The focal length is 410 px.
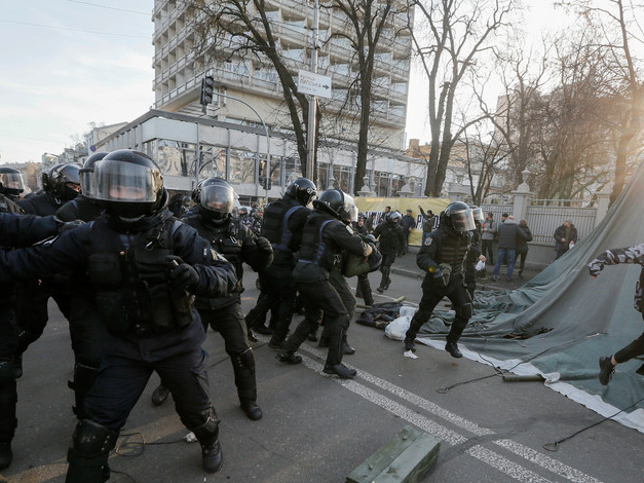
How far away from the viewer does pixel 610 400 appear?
366cm

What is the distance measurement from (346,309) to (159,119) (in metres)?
25.5

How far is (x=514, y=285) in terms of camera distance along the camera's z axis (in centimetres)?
1060

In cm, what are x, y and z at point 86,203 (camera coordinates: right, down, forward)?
(-196, -32, 375)

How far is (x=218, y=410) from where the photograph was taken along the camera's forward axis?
3604mm

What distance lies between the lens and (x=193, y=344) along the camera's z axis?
244cm

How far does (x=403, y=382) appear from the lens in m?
4.18

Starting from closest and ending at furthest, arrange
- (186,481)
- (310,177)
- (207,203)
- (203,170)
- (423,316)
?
(186,481)
(207,203)
(423,316)
(310,177)
(203,170)

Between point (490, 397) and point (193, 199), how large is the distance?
3628mm

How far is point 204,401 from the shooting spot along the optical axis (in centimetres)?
250

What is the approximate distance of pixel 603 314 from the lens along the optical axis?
5065mm

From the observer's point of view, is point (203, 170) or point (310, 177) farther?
point (203, 170)

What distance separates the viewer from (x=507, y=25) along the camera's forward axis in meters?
17.0

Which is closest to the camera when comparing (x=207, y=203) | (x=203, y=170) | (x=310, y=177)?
(x=207, y=203)

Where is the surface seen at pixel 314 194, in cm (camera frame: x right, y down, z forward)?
(-7, -60, 536)

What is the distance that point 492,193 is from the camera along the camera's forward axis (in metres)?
36.6

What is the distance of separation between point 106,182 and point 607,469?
12.0ft

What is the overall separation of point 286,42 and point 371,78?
23.7 metres

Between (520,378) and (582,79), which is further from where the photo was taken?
(582,79)

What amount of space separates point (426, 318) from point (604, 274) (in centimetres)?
268

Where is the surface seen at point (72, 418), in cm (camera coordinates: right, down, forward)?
(-195, 140, 352)

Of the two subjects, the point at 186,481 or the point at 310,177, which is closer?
the point at 186,481

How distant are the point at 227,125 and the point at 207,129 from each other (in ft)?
4.65
